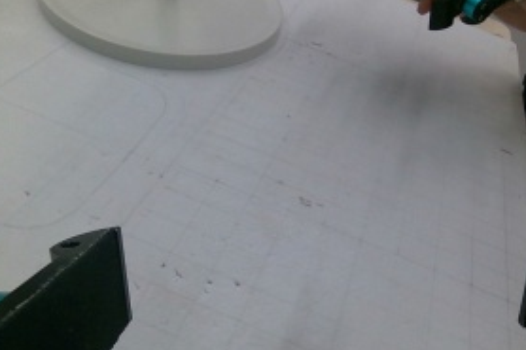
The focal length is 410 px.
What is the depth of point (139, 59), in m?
0.31
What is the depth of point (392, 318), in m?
0.22
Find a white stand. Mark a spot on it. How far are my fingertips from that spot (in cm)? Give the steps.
Where the fingertips would meet: pixel (319, 250), depth ≈ 11.4 cm
White stand: pixel (159, 31), depth ≈ 32.4 cm
Forward = object depth - fingertip depth = 32.4 - 11.4 = 21.0 cm
Right of the fingertips ≈ -10.8 cm
Down from the fingertips ≈ -16.0 cm
Total distance = √(forward² + right² + down²) = √(21.0² + (-10.8)² + (-16.0)²) = 28.5 cm
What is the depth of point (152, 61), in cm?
30.9
